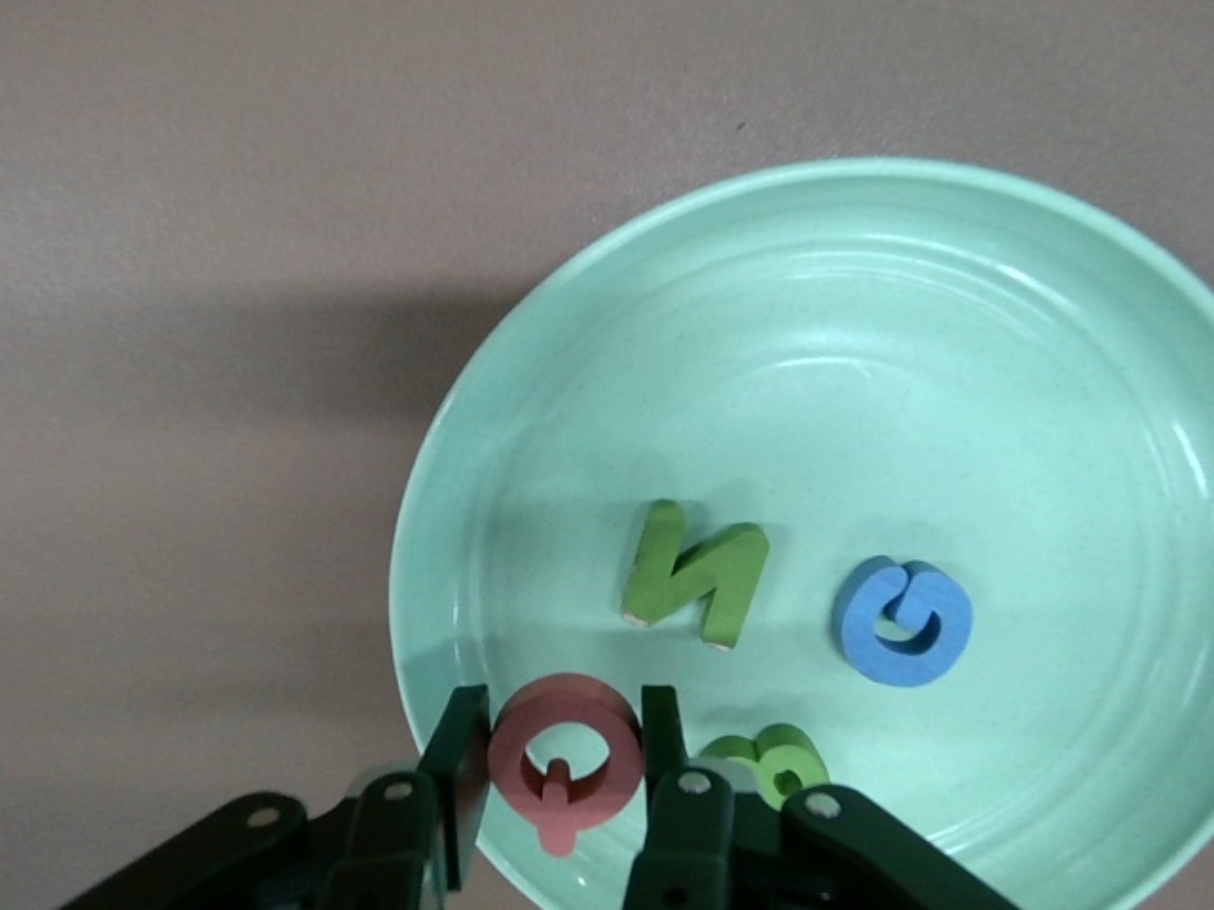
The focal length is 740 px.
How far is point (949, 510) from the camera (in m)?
0.17
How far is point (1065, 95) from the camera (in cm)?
15.7
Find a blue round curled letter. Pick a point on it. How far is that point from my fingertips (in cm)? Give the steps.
Where the fingertips would meet: at (562, 725), depth ≈ 16.4 cm
Blue round curled letter: at (913, 596), depth ≈ 17.2 cm
Forward = object depth - fingertip depth = 17.2 - 16.4 = 0.8 cm
Right of the fingertips ≈ 8.2 cm
Down from the fingertips ≈ -2.7 cm
Straight-line distance = √(forward² + right² + down²) = √(0.8² + 8.2² + (-2.7)²) = 8.7 cm
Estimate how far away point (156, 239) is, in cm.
17.0
